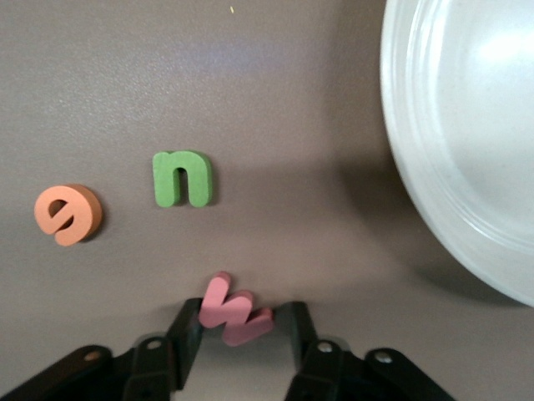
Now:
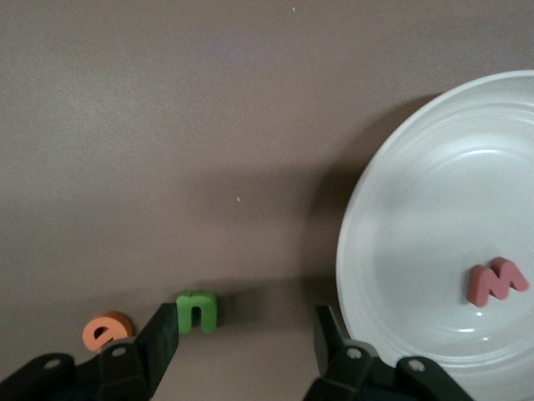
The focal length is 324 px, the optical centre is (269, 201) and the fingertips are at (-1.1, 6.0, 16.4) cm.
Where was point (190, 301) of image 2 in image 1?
[171, 161]
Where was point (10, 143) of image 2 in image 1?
out of view
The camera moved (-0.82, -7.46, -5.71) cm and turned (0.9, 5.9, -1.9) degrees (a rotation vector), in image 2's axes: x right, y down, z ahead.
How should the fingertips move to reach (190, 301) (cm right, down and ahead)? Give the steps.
Match in image 1: (171, 161)
Lens distortion: small
Corrected for the turn = (171, 161) rotated by (-0.9, -5.9, 1.9) degrees = (135, 161)
Shift in y = 161 - 301 = -140 px
Pixels from centre = 161 - 201 = -40 px
Depth = (focal length * move down - pixels from centre * move ahead) / shift = (324 * (-7.46) - (-40) * (-5.71)) / (-140) = (-2417.04 - 228.4) / (-140) = -2645.44 / (-140) = 18.9 cm
Right of the camera = (x - centre x) * depth / focal length = (190 - 269) * 18.9 / 324 = -4.6 cm
Down from the camera = (y - centre y) * depth / focal length = (301 - 201) * 18.9 / 324 = 5.8 cm
Offset = (right, down, depth) - fingertips = (-4.6, 5.8, 18.9) - (-1.1, 6.0, 16.4) = (-3.5, -0.2, 2.5) cm
Is that point where the fingertips would close? no
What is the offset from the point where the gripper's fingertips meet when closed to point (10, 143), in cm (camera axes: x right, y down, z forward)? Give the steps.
Match in image 1: out of view, so can't triangulate
Estimated depth ≈ 17.3 cm
Right of the camera ≈ -14.0 cm
Down from the camera ≈ -3.2 cm
Offset = (right, down, depth) - fingertips = (-14.0, -3.2, 17.3) - (-1.1, 6.0, 16.4) = (-12.9, -9.2, 0.9) cm
Is that point where the fingertips would close? no
